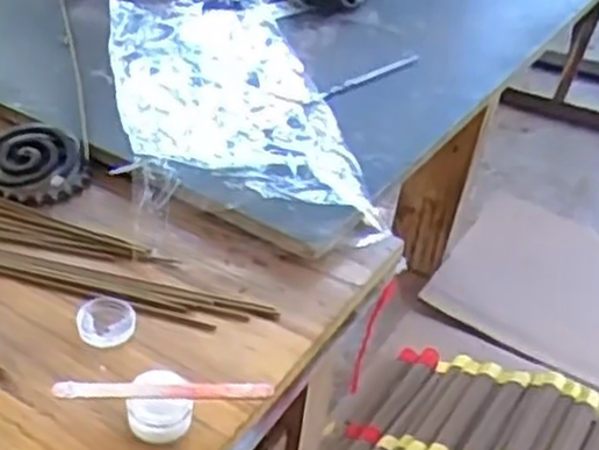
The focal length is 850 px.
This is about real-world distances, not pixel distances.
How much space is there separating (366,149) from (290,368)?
0.22 m

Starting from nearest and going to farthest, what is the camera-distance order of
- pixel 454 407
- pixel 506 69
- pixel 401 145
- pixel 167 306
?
pixel 167 306 → pixel 401 145 → pixel 506 69 → pixel 454 407

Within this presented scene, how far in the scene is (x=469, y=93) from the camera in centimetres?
77.3

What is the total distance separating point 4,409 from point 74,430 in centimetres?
4.6

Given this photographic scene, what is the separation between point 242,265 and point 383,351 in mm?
543

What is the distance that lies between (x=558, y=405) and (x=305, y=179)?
0.48 m

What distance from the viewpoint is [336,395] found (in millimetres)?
1046

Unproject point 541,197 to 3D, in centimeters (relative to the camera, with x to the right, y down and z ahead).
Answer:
(37.0, -4.2, 144.9)

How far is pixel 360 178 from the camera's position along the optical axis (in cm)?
64.4

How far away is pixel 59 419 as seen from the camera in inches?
18.62

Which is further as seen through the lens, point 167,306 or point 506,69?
point 506,69

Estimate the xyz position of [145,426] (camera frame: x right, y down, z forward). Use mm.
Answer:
(-85, 111, 460)

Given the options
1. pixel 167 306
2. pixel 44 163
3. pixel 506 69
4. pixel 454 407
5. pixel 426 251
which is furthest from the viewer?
pixel 426 251

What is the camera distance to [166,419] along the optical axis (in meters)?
0.46

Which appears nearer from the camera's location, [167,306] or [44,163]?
[167,306]

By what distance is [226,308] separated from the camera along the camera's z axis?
0.56m

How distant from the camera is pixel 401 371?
1087mm

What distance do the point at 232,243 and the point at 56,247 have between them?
126mm

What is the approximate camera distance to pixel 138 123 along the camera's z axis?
642mm

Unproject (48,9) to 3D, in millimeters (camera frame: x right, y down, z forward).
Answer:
(-264, -228, 871)

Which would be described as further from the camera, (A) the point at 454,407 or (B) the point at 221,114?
(A) the point at 454,407

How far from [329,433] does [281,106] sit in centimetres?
46.2

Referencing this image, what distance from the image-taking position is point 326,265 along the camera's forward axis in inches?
23.76
